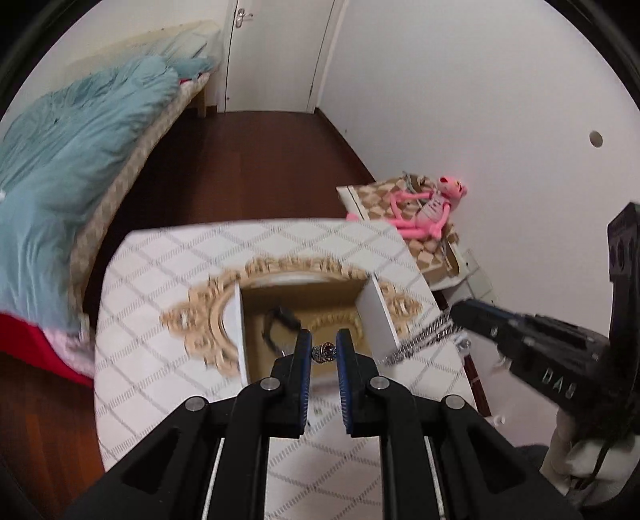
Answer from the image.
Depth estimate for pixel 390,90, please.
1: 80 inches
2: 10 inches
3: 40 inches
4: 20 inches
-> 3
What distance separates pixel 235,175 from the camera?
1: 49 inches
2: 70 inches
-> 1
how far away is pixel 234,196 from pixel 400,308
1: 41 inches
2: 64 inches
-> 1
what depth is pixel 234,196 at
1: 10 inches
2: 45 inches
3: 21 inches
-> 2
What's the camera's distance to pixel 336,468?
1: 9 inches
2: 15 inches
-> 1
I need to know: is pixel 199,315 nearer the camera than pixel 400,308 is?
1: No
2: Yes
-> 2
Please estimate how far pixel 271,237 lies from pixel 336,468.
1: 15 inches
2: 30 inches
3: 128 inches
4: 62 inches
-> 1
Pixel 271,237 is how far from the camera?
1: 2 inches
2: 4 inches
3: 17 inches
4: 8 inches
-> 3
